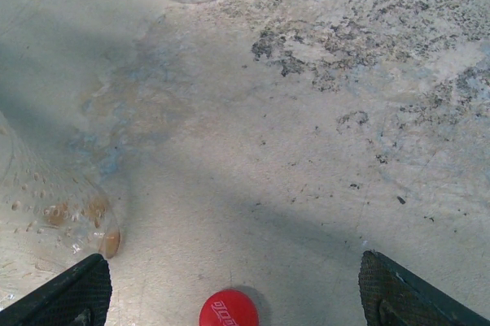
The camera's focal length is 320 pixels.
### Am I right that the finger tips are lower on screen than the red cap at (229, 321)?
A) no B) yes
A) no

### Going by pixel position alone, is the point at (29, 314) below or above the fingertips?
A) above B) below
B) below

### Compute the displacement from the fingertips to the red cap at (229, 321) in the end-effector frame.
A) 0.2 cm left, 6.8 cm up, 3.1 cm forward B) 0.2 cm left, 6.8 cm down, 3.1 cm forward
B) 0.2 cm left, 6.8 cm down, 3.1 cm forward

